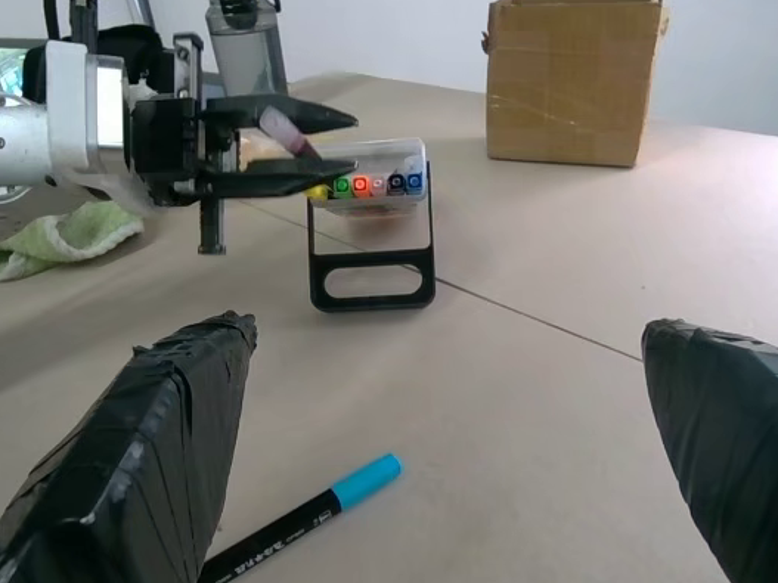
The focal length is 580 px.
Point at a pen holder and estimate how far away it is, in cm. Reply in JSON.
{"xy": [371, 235], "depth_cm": 44.7}
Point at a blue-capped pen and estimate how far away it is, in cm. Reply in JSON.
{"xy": [374, 475], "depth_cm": 25.5}
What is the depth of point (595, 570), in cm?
21.5
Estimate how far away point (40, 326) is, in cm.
38.8
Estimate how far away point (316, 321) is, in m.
0.366
